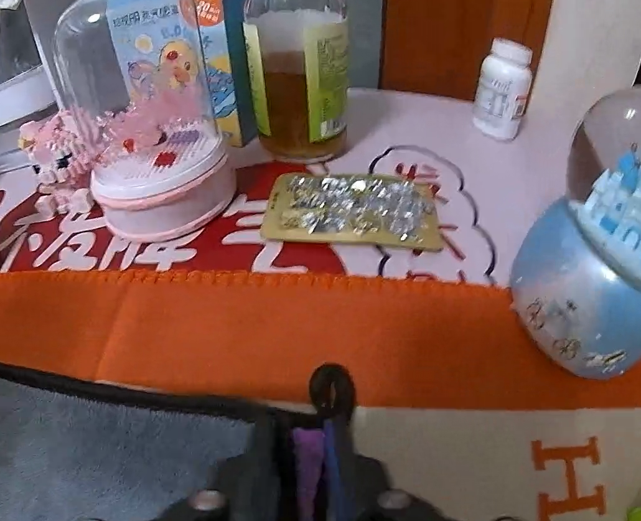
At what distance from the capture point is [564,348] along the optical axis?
164 millimetres

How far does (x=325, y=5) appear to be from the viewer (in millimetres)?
222

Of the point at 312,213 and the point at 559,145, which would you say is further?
the point at 559,145

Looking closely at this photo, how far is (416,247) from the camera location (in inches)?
9.39

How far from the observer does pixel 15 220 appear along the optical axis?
0.922 feet

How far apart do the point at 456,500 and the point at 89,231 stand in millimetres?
301

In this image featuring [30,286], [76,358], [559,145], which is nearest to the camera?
[76,358]

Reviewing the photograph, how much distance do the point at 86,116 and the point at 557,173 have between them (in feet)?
1.400

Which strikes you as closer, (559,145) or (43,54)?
(43,54)

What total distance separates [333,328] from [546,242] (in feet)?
0.403

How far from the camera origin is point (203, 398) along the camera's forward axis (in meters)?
0.160

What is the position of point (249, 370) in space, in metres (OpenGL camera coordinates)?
(-0.035, -0.054, -0.181)

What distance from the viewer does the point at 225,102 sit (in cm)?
29.6

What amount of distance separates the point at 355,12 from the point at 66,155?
357mm

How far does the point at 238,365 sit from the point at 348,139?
0.765 ft

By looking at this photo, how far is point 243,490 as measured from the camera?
0.078 metres

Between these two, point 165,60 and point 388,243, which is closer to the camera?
point 388,243

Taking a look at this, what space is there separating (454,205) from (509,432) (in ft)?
0.560

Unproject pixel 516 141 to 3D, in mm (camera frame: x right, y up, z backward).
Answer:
(210, 136, -360)

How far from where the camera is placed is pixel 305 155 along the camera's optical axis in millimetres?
297

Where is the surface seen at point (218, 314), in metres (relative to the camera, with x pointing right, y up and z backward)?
(-0.056, -0.029, -0.204)

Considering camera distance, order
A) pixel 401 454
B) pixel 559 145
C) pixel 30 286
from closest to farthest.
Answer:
pixel 401 454 < pixel 30 286 < pixel 559 145

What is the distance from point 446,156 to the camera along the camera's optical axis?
323 mm
